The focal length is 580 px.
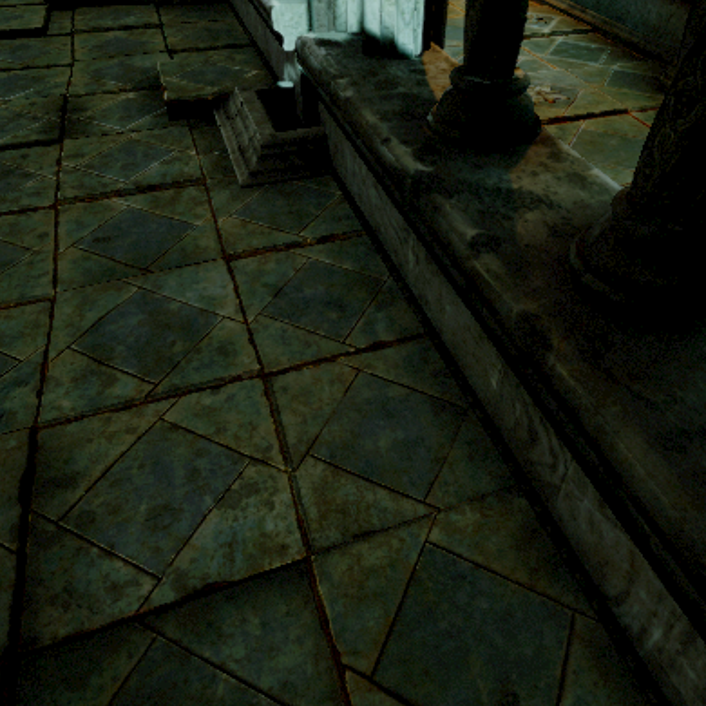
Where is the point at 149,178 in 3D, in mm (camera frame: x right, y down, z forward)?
(-1185, -1036, 3415)

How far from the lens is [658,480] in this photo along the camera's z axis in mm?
1106

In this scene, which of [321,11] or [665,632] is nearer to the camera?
[665,632]

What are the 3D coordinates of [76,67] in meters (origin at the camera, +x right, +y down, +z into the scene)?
(-2.24, -2.34, 4.72)

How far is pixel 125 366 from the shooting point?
2.38 meters

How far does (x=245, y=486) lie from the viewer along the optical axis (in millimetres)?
2008

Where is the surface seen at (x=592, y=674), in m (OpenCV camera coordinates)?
(0.64, 0.85, 1.58)

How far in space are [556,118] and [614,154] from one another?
0.57 m

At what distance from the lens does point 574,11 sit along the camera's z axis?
590 cm

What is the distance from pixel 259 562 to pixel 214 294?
128 centimetres

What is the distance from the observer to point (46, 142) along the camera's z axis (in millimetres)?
3762

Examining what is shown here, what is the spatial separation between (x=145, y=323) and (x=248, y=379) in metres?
0.57

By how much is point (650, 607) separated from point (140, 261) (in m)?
2.55

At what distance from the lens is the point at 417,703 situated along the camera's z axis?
61.0 inches

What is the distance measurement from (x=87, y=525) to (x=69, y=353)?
81 cm

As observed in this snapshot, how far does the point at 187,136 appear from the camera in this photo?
150 inches

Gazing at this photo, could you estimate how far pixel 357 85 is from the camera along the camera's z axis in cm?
249

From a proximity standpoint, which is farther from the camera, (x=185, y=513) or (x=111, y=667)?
(x=185, y=513)

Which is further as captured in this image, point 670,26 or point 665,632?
point 670,26

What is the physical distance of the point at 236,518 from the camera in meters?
1.93

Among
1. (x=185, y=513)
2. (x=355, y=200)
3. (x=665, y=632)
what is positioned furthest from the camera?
(x=355, y=200)

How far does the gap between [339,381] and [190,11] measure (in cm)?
538

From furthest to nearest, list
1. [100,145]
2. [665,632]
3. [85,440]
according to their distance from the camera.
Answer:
[100,145], [85,440], [665,632]
